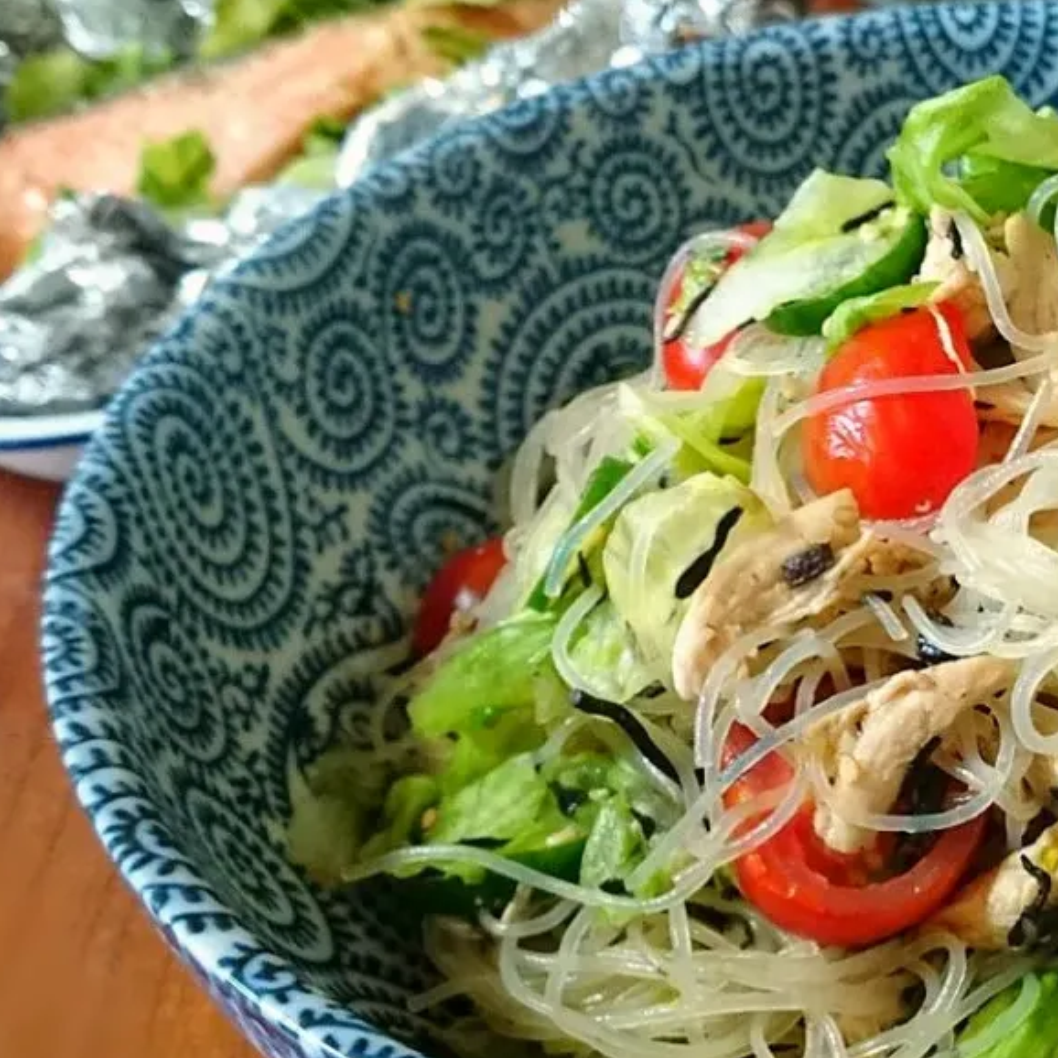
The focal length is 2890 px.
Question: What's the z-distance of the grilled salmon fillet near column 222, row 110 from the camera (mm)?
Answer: 569 mm.

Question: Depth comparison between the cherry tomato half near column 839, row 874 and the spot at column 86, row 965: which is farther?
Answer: The spot at column 86, row 965.

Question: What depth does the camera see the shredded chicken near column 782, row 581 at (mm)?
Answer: 335 mm.

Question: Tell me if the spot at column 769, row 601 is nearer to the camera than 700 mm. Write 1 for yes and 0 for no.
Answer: 1

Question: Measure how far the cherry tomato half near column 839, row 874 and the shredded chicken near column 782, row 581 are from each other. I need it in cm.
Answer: 3.4 cm.

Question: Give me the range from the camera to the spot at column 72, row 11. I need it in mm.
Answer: 623 mm.

